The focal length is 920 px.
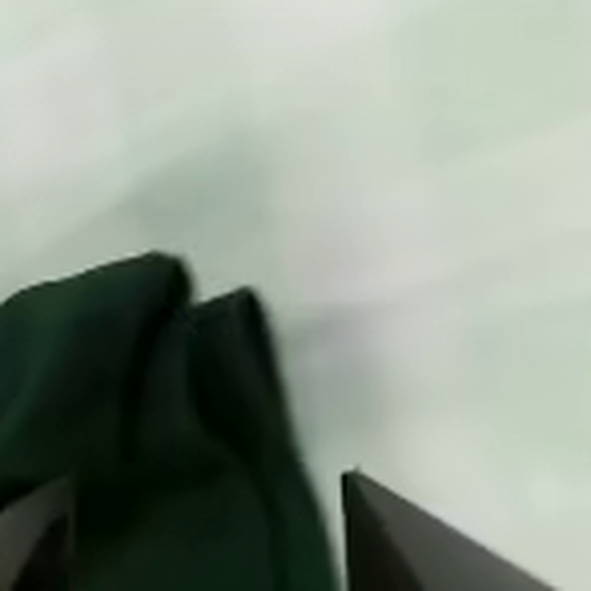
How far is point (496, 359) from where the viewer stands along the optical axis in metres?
0.214

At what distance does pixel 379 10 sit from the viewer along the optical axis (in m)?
0.229

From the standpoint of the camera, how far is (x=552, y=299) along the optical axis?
0.689 ft

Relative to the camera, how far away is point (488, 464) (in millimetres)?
213

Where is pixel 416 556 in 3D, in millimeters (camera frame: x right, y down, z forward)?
(20, 43, 152)

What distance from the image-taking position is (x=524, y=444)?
210mm

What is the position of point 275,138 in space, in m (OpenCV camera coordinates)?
(-0.005, -0.040, 0.237)

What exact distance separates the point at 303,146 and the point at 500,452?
88 millimetres

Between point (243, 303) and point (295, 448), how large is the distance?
1.52 inches

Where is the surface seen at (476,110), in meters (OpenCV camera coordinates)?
(0.041, -0.042, 0.219)

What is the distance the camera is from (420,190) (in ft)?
0.729

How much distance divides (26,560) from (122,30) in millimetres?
160

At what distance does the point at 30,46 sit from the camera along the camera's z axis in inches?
10.61

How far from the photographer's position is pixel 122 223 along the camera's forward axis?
252 millimetres

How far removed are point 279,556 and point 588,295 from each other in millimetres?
94

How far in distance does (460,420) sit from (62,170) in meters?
0.131

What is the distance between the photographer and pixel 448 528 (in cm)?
16.5
